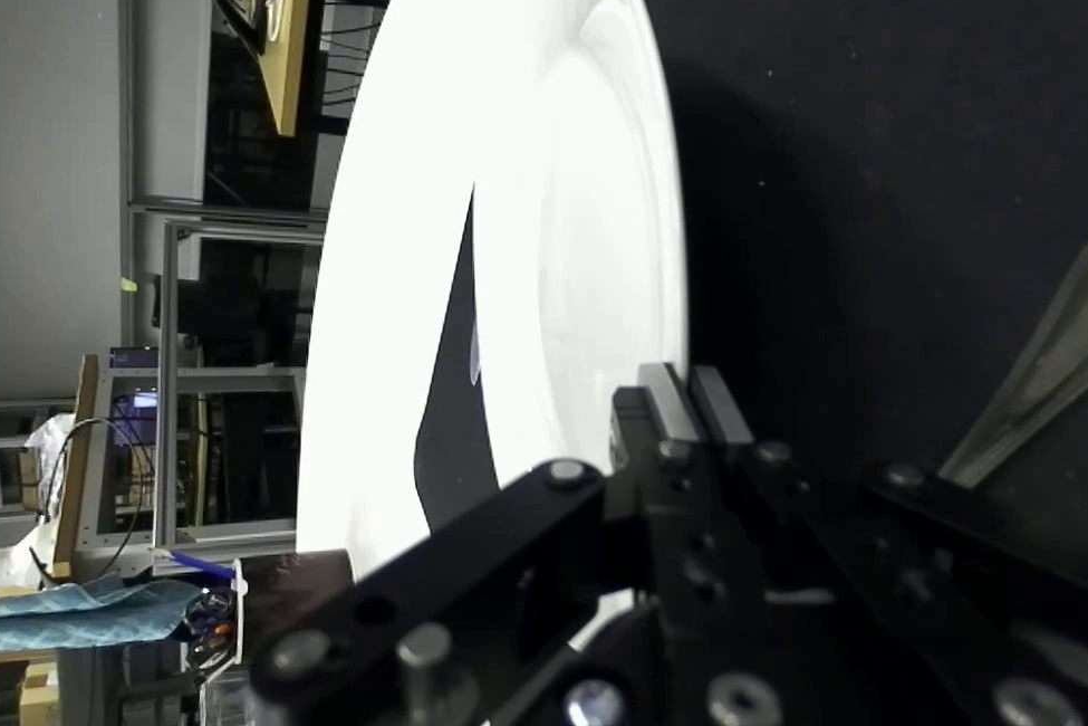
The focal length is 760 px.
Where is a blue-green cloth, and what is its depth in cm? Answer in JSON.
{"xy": [18, 619], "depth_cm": 141.6}
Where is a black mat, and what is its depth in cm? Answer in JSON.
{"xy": [945, 89], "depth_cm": 17.0}
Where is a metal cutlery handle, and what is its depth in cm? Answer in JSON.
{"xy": [1064, 346], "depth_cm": 14.5}
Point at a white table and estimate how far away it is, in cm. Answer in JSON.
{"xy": [376, 314], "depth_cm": 64.3}
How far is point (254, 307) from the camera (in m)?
3.915
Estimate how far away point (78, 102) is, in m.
3.641
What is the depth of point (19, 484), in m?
4.100
